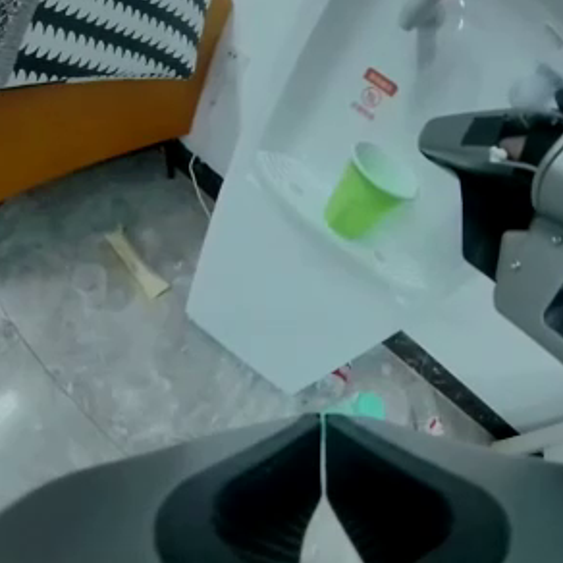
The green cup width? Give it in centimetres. 5.1 centimetres
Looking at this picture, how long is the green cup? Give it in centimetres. 8.7 centimetres
